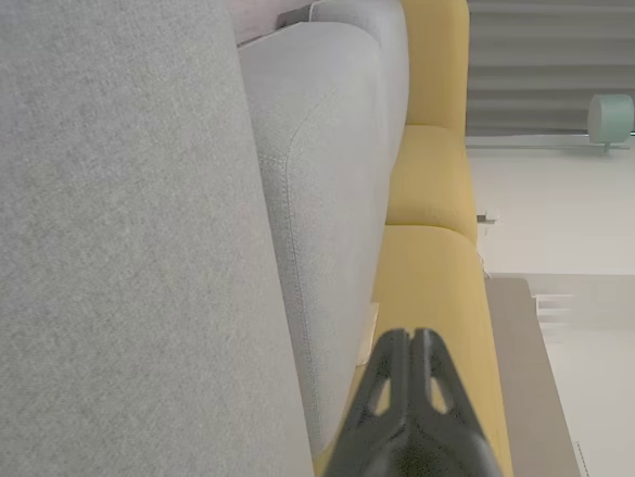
Checking: how far is the spot at (x=102, y=301) from my camera right now? (Unit: cm)
Answer:
about 21.2 cm
Could you estimate how far the spot at (x=555, y=95) is from the camera? (Unit: cm)
Answer:
about 357.2 cm
What depth does the camera see the spot at (x=599, y=140) at? (Unit: cm)
Answer:
about 306.3 cm
the depth at the spot at (x=557, y=134)? (Unit: cm)
Answer:
about 367.7 cm
From the camera, how far is the spot at (x=96, y=215)? (Unit: cm)
Answer:
about 21.1 cm
In the actual world, the spot at (x=98, y=314) is how far from the spot at (x=114, y=340)? (Unit: cm)
Answer:
about 1.4 cm
For this image, determine the depth of the spot at (x=98, y=314). (Unit: cm)
Answer:
about 20.9 cm
